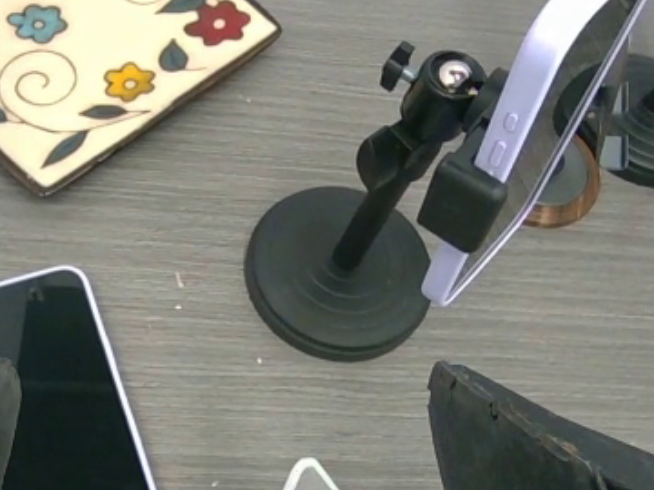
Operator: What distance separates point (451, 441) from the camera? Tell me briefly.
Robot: Roughly 13.8 cm from the viewpoint.
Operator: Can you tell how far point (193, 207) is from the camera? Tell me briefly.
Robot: The camera is 43.3 cm from point (193, 207).
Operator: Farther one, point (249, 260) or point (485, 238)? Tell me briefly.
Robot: Point (249, 260), I'd say.
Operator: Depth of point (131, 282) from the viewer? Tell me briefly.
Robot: Estimated at 40.0 cm.
